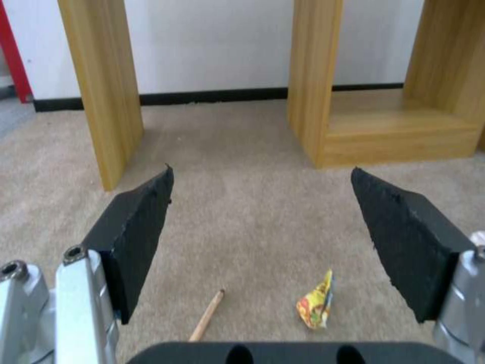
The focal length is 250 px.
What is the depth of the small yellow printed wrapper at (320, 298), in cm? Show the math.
Physical size ~ 5.8 cm
Edges: (301, 298), (331, 299)
Size in pixels = sqrt((331 - 301)**2 + (299 - 298)**2) = 30 px
Depth = focal length * physical size / size in pixels = 250 * 5.8 / 30 = 48.3 cm
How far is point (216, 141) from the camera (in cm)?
97.8
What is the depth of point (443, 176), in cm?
78.7
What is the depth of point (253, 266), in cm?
53.9
